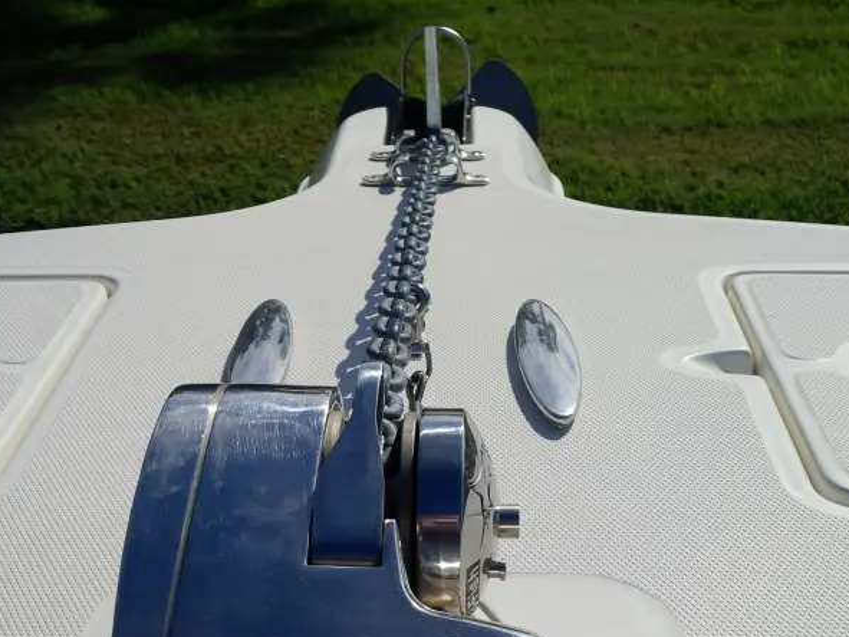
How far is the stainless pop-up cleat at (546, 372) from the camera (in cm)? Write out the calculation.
Edges: (531, 298), (566, 429)
Actual size ≈ 10.4 cm
Size in the image = √((566 − 531)² + (429 − 298)²) = 136 px
Focal length ≈ 1370 px
Depth = focal length × actual size ÷ size in the image = 1370 × 10.4 ÷ 136 = 104.8 cm
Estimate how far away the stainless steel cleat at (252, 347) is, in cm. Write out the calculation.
Edges: (272, 299), (251, 384)
Actual size ≈ 6.8 cm
Size in the image = √((272 − 251)² + (384 − 299)²) = 88 px
Depth = focal length × actual size ÷ size in the image = 1370 × 6.8 ÷ 88 = 105.9 cm
